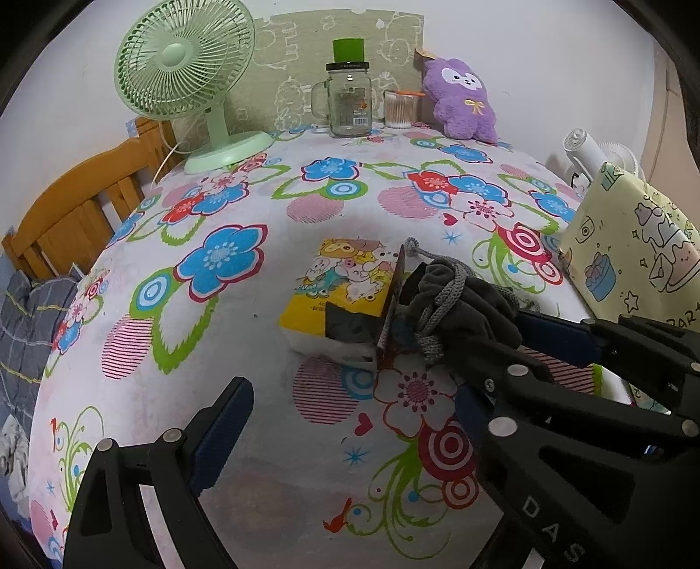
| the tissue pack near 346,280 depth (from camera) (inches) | 5 |
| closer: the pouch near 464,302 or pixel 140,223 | pouch near 464,302 |
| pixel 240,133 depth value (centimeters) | 43 |
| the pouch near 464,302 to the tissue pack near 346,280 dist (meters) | 0.06 |
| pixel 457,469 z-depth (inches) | 4 |
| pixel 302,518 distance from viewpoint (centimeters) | 9 |
